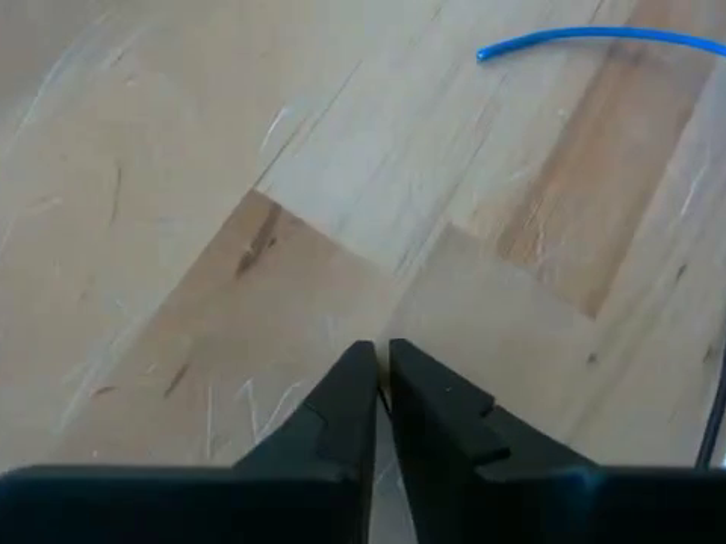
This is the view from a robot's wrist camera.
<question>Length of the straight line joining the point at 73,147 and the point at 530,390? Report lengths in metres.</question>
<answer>Somewhere around 0.111 metres.</answer>
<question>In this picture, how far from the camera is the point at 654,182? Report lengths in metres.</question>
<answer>Looks like 0.124 metres.</answer>
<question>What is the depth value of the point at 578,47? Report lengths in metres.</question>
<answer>The camera is 0.127 metres from the point at 578,47.</answer>
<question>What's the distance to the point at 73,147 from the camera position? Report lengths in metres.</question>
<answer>Estimated at 0.099 metres.</answer>
